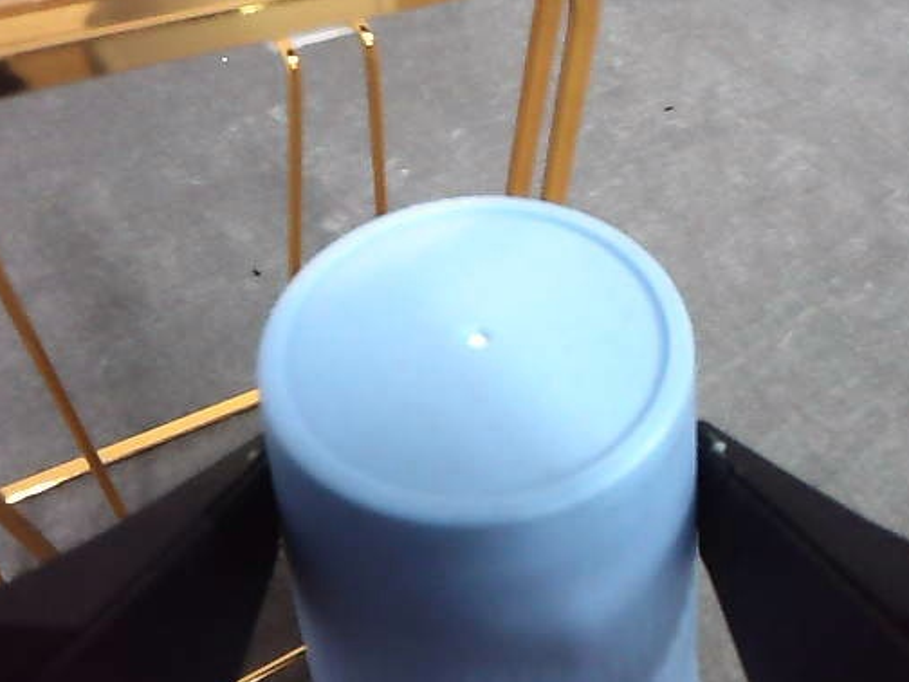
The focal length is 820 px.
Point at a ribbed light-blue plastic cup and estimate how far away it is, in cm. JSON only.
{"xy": [477, 367], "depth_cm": 9.7}
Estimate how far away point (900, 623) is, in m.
0.079
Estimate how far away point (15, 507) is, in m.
0.240
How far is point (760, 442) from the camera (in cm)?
27.8
